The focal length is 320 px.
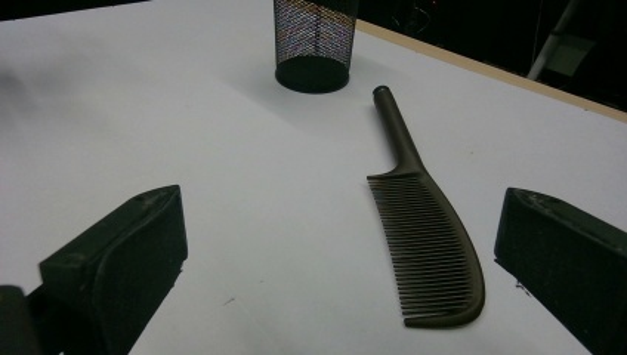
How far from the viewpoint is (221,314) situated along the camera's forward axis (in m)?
0.162

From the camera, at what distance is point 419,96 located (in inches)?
13.31

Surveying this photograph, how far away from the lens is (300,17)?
0.283 m

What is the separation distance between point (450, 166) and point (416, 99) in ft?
0.342

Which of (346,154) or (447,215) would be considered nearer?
(447,215)

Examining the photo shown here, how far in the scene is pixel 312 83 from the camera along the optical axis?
0.325 m

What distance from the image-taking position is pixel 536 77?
1377 mm

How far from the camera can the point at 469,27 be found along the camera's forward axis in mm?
1539

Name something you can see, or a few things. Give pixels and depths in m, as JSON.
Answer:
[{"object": "comb", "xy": [422, 222], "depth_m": 0.201}, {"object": "cup", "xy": [314, 43], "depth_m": 0.298}]

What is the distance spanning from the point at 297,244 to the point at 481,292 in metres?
0.103

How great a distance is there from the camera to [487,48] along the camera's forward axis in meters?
1.455

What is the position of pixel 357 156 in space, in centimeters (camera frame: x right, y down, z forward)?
(3.6, -1.8, 26.1)

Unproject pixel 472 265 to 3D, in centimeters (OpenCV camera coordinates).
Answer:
(8.9, 4.9, 17.7)

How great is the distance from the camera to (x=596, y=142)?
0.293 metres

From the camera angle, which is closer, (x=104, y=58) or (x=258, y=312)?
(x=258, y=312)

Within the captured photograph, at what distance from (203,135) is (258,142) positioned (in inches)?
1.87

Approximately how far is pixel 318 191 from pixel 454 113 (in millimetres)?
177

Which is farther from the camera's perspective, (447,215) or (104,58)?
(104,58)
